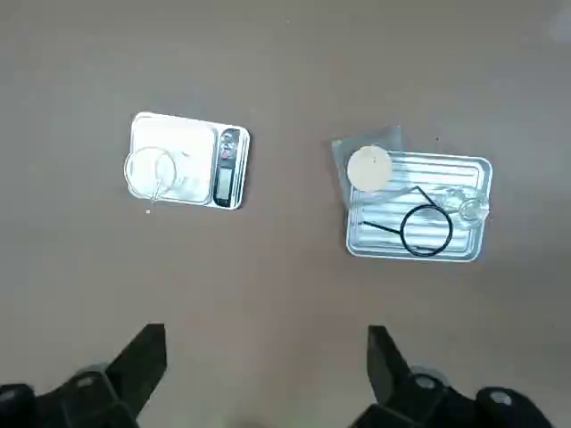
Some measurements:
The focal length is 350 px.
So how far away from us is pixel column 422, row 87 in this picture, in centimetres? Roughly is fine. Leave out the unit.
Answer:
62
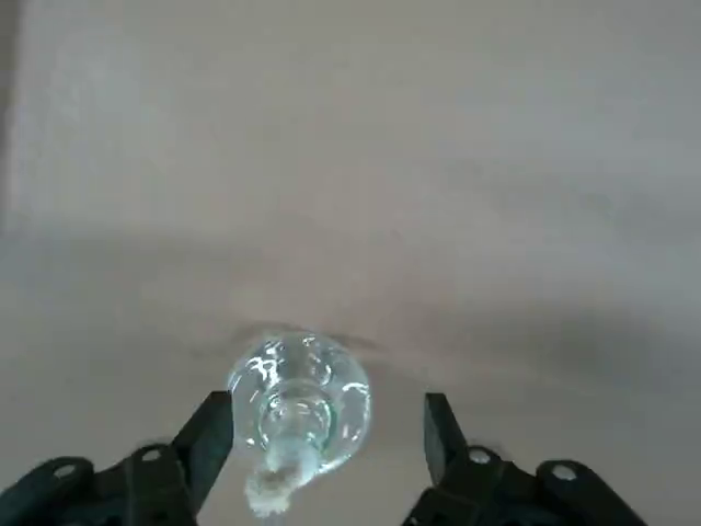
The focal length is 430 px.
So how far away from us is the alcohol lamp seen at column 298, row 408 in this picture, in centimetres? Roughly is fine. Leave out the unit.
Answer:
21
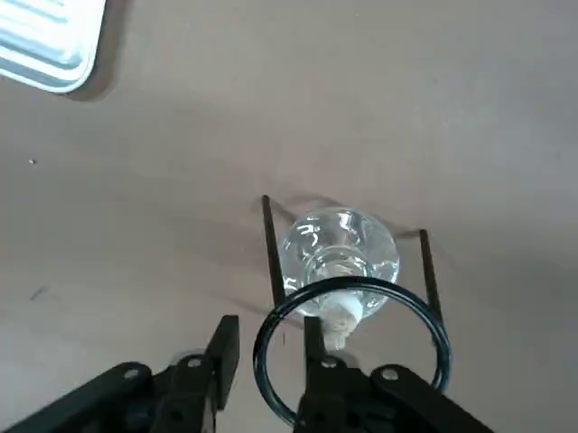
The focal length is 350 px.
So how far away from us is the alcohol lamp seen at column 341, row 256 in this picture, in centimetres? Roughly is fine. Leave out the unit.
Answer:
20
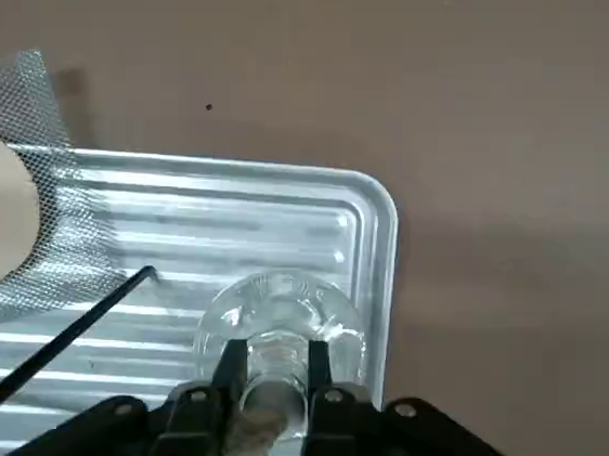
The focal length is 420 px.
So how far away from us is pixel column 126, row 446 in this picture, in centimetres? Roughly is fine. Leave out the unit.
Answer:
10
